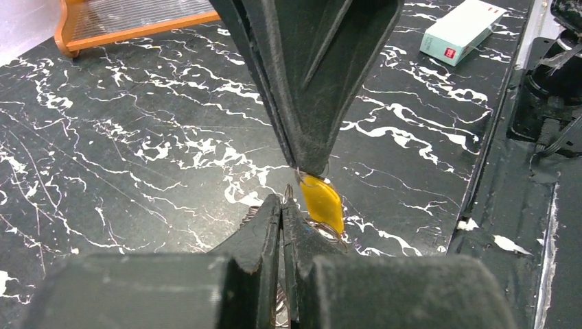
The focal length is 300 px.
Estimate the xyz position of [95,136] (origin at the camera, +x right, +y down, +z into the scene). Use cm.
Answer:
(-24.5, -4.0, 37.8)

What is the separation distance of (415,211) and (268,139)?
17.8cm

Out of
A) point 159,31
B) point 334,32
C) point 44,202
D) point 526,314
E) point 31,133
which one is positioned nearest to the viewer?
point 334,32

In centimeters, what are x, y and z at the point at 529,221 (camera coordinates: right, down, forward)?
(22.8, 5.1, 27.4)

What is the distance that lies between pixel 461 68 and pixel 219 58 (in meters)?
0.344

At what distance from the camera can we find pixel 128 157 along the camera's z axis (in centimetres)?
35.3

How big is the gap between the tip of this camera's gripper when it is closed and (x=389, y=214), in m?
0.173

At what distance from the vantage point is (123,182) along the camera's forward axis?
332 mm

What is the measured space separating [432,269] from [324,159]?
0.314 ft

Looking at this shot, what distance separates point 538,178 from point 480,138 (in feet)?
0.220

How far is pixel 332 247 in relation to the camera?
0.083 m

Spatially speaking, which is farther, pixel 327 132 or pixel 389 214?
pixel 389 214

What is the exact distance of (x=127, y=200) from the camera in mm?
318

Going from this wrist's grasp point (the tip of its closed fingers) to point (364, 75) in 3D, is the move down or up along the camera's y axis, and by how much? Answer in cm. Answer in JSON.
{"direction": "up", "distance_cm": 5.6}

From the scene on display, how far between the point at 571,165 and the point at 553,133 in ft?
0.123

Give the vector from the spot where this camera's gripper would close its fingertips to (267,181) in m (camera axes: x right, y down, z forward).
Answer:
(-0.017, -0.002, 0.169)

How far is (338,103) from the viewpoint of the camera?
12.6 centimetres

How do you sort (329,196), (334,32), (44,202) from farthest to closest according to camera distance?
(44,202) → (329,196) → (334,32)

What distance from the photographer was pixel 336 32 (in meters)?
0.118

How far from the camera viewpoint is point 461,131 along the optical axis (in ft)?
1.106

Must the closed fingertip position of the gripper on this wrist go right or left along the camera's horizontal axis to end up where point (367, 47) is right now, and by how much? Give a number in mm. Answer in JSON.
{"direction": "right", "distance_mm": 36}

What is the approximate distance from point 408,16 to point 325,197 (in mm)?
463

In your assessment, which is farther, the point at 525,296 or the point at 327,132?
the point at 525,296

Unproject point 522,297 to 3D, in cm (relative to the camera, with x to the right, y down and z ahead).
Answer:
(19.3, 10.6, 23.8)

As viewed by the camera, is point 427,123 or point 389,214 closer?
point 389,214

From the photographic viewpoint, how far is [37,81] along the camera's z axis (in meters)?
0.455

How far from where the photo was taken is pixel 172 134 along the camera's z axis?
0.368 m
